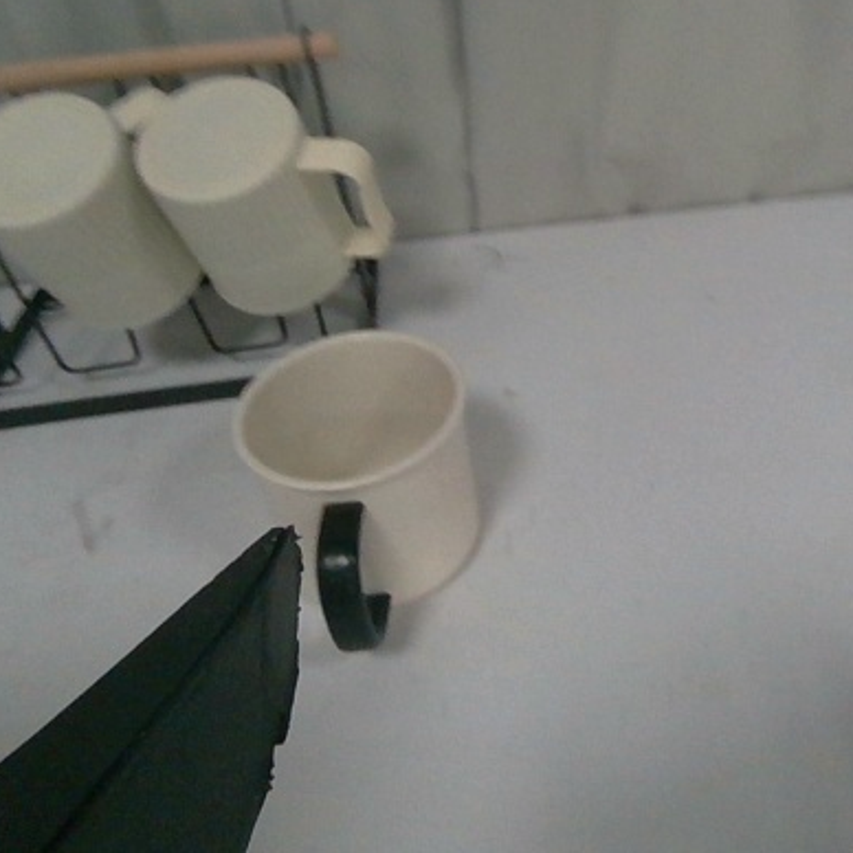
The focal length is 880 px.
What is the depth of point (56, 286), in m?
0.421
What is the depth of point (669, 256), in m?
0.593
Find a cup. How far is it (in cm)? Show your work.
Pixel: (352, 425)
Opposite edges: (314, 344), (437, 585)
Span in pixels = √((437 - 314)² + (585 - 344)²) = 271 px
Real span ≈ 11.8 cm
Distance = focal length × real span / span in pixels = 880 × 11.8 / 271 = 38.3 cm
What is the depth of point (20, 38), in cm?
46.5
